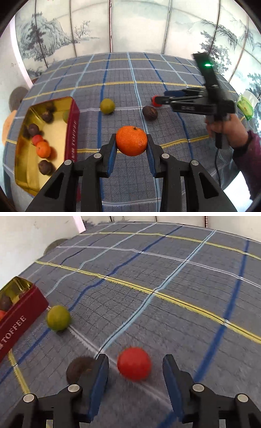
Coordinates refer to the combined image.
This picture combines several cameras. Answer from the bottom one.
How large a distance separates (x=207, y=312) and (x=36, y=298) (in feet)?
0.880

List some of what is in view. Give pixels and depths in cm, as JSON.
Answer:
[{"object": "tomato", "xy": [134, 363], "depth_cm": 12.9}]

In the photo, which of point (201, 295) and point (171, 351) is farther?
point (201, 295)

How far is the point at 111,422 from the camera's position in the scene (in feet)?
0.391

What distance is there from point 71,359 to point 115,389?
0.067 m

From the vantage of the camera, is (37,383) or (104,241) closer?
(37,383)

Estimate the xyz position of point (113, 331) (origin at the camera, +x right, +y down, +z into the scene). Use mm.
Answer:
(-20, 12, 186)

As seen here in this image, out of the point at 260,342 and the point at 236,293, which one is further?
the point at 236,293

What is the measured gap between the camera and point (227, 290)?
0.614 ft

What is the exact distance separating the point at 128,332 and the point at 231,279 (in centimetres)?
17.7

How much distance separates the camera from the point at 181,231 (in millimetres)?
358

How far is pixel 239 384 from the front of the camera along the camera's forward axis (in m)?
0.110

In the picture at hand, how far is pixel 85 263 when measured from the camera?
33.7cm

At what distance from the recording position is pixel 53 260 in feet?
1.398

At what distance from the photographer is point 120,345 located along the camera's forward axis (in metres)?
0.171

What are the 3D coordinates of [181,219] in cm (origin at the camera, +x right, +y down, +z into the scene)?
(29.3, -59.7, 72.7)

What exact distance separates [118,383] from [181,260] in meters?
0.231

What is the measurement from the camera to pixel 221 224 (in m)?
0.533
